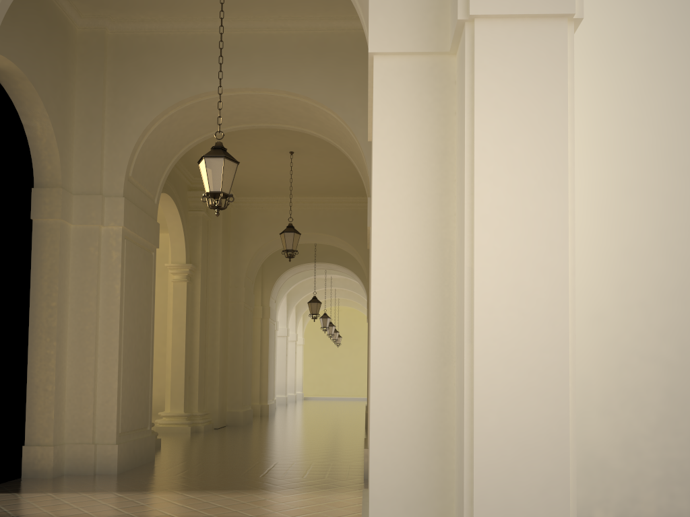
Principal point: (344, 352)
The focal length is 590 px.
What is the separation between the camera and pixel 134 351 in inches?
357

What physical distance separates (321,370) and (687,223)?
127 feet

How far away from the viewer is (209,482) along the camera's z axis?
25.7 ft

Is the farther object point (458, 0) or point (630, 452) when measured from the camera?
point (630, 452)

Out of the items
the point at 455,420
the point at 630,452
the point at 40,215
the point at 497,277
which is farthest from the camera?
the point at 40,215

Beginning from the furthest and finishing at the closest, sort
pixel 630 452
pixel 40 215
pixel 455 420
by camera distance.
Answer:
pixel 40 215
pixel 630 452
pixel 455 420

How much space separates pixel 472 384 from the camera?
348 centimetres

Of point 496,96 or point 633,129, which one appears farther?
point 633,129

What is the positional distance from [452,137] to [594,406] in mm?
2718

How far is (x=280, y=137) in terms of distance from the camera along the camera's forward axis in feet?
41.9

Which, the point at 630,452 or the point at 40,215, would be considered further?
the point at 40,215

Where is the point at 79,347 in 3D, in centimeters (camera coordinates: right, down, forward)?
(-378, -8, 842)

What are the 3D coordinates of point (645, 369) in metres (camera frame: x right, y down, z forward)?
(2.63, 0.15, 5.17)

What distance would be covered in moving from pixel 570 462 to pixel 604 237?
8.68 ft

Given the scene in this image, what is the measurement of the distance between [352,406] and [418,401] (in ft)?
83.6

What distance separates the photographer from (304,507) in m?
6.40

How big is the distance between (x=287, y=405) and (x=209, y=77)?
22.2 meters

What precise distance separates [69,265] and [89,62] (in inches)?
118

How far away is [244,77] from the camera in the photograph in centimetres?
861

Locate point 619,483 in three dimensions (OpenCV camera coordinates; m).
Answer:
(2.39, 1.14, 5.14)

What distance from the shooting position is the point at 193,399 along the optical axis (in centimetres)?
1521

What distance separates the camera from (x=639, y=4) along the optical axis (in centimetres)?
532

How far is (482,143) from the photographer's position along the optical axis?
350 centimetres
